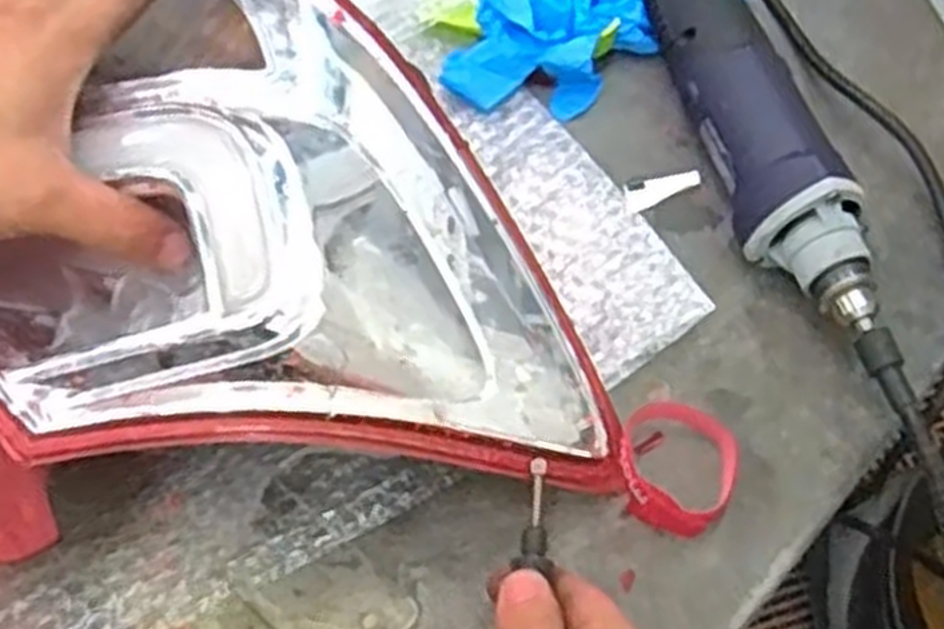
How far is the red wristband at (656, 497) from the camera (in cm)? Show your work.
Endpoints: (680, 402), (681, 539)
Physical size ~ 6.2 cm
Size in the image = sqrt((681 - 680)**2 + (539 - 402)**2) = 137 px
Focal length ~ 1060 px
Depth = focal length * physical size / size in the image = 1060 * 6.2 / 137 = 48.0 cm
